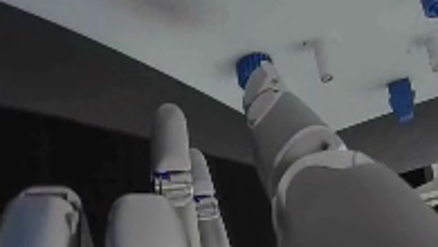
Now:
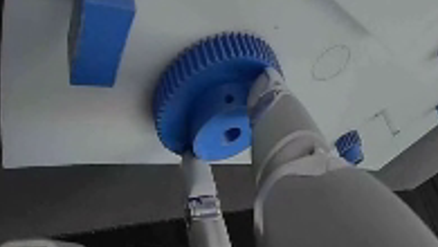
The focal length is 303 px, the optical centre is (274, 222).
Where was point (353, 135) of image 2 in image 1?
[264, 60]
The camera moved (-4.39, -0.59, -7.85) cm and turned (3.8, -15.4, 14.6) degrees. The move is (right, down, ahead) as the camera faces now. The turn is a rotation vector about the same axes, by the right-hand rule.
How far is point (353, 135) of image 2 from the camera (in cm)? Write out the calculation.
Same point in image 1: (264, 60)
Lens distortion: too large to triangulate
Depth by eye ≈ 23.7 cm
